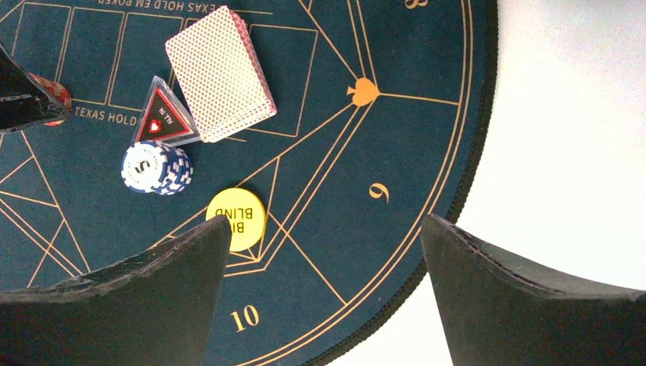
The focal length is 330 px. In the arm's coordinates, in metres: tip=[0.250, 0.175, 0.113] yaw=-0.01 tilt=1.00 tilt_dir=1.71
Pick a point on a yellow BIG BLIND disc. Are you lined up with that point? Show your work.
Yellow BIG BLIND disc: pixel (236, 203)
Where the gripper would land, going straight down: (355, 219)
Gap right in the image ≈ -0.094 m
Gap up in the image ≈ 0.013 m
Image right, in the arm's axes = (cos(yaw), sin(yaw)) = (cos(-0.01), sin(-0.01)) = (1.000, -0.010)
Image up, in the arm's axes = (-sin(yaw), cos(yaw)) = (0.010, 1.000)
Move = gap right * image right + gap up * image up = -0.094 * (1.000, -0.010) + 0.013 * (0.010, 1.000) = (-0.094, 0.014) m
New position = tip + move = (0.250, 0.175) + (-0.094, 0.014) = (0.156, 0.189) m
Length of the move = sqrt((-0.094)^2 + 0.014^2) = 0.095 m
Lined up (within 0.02 m)? 0.095 >= 0.02, so no
